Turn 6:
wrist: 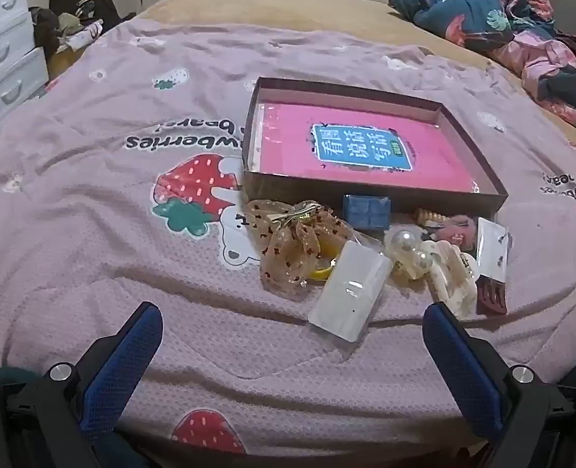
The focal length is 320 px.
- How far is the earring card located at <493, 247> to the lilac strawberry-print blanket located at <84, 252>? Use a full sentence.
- The earring card located at <493, 247> and the lilac strawberry-print blanket located at <84, 252> sit about 39.1 centimeters from each other.
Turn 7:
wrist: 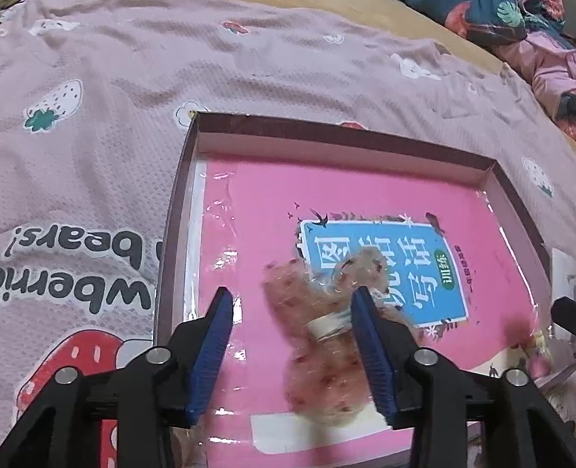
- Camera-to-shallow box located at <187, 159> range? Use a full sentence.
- The distance between the lens and the shallow box located at <187, 159> is 19.6 centimeters.
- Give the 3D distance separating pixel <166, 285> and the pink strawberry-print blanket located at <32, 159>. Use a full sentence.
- The straight-line distance between pixel <166, 285> and the pink strawberry-print blanket located at <32, 159> is 17.0 centimeters.
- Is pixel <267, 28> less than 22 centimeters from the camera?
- No.
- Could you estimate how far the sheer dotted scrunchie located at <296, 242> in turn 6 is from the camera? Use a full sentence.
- The sheer dotted scrunchie located at <296, 242> in turn 6 lies at roughly 24.3 centimeters from the camera.
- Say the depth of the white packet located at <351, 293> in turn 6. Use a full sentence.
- The white packet located at <351, 293> in turn 6 is at a depth of 23.0 centimeters.
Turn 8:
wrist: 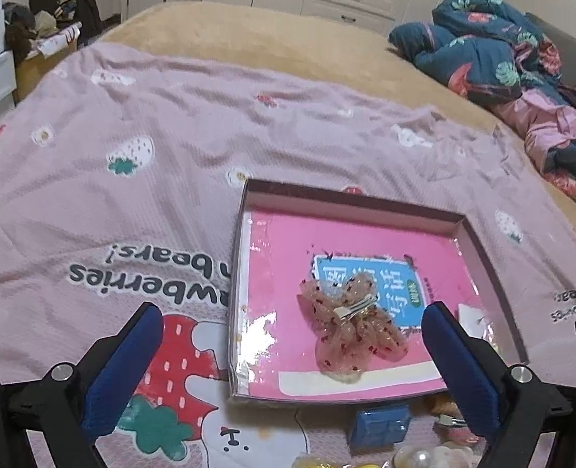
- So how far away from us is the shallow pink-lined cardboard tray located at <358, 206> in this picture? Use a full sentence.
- The depth of the shallow pink-lined cardboard tray located at <358, 206> is 37.3 centimeters.
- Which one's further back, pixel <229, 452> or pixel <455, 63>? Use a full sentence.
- Checking pixel <229, 452> against pixel <455, 63>, the farther from the camera turns out to be pixel <455, 63>.
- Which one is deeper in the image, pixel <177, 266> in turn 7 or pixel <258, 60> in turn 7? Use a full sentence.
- Seen from the camera, of pixel <258, 60> in turn 7 and pixel <177, 266> in turn 7 the further one is pixel <258, 60> in turn 7.
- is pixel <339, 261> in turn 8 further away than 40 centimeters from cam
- No.
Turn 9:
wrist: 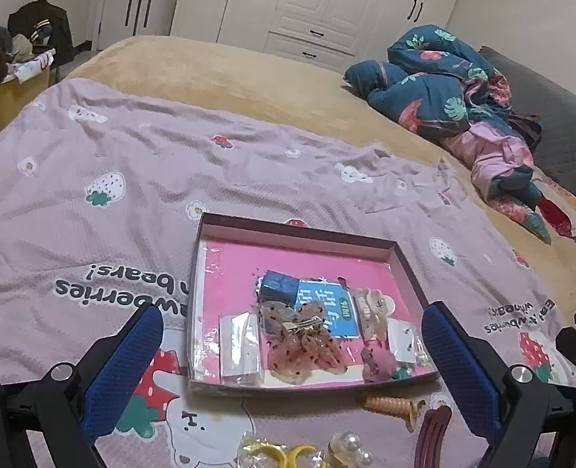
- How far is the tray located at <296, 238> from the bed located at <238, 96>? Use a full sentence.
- The direct distance between the tray located at <296, 238> and the bed located at <238, 96> works out to 61.2 centimeters.
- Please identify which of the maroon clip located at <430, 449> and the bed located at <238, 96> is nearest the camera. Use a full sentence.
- Looking at the maroon clip located at <430, 449> and the bed located at <238, 96>, the camera sits closer to the maroon clip.
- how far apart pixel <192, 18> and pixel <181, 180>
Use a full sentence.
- The 3D distance between pixel <192, 18> and pixel <181, 180> comes to 233.5 centimeters.
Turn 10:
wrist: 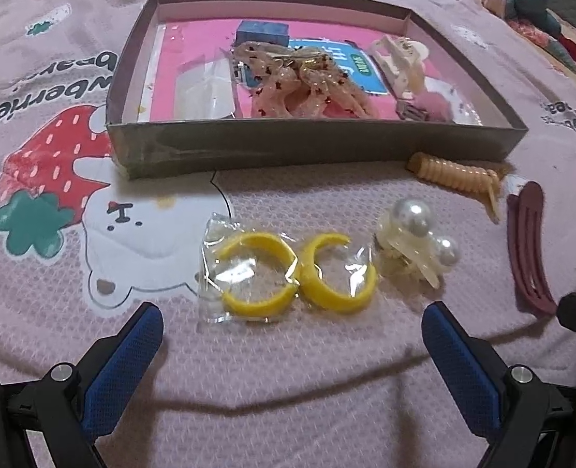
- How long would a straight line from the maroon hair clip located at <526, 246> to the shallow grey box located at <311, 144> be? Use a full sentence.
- The maroon hair clip located at <526, 246> and the shallow grey box located at <311, 144> are 16.4 centimeters apart.
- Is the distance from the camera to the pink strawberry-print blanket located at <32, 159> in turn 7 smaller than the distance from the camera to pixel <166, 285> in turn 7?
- No.
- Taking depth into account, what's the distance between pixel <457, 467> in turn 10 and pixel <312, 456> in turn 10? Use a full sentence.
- As the crow flies, pixel <457, 467> in turn 10 to pixel <312, 456> in turn 10 is 7.9 centimeters.
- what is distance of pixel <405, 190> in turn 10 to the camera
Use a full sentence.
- From the lens, pixel <405, 190> in turn 10 is about 18.5 centimeters away.
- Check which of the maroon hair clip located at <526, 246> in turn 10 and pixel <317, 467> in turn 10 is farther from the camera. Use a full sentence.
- Between the maroon hair clip located at <526, 246> in turn 10 and pixel <317, 467> in turn 10, the object deeper in the scene is the maroon hair clip located at <526, 246> in turn 10.
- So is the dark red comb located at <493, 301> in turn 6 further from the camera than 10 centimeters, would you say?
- Yes.
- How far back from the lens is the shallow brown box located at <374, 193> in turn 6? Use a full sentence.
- In camera coordinates, the shallow brown box located at <374, 193> in turn 6 has a depth of 29.5 centimeters.
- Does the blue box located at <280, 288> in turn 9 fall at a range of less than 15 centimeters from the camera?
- No.
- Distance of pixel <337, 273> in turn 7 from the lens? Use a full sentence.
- From the look of it, pixel <337, 273> in turn 7 is 19.3 centimeters from the camera.
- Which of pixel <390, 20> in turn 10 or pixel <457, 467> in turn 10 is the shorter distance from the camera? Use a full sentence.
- In the comparison between pixel <390, 20> in turn 10 and pixel <457, 467> in turn 10, the closer to the camera is pixel <457, 467> in turn 10.
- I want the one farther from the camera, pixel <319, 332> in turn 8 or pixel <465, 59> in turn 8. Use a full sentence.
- For pixel <319, 332> in turn 8 versus pixel <465, 59> in turn 8, the deeper object is pixel <465, 59> in turn 8.
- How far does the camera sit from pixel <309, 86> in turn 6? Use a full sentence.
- Looking through the camera, pixel <309, 86> in turn 6 is about 43.8 centimeters away.
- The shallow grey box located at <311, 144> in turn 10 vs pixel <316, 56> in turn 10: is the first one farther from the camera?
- No.
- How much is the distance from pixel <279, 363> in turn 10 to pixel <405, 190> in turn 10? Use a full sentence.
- The distance separating pixel <279, 363> in turn 10 and pixel <405, 190> in turn 10 is roughly 12.6 centimeters.
